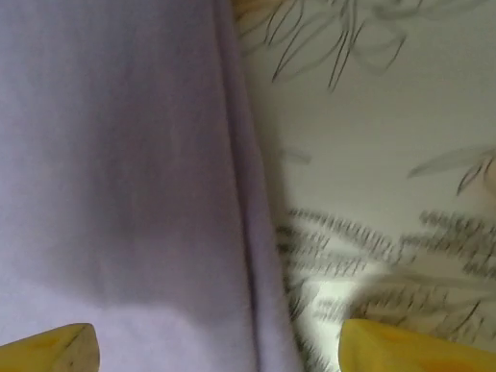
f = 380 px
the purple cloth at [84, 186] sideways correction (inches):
1.4 to the left
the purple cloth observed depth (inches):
4.0
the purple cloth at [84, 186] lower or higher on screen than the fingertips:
higher
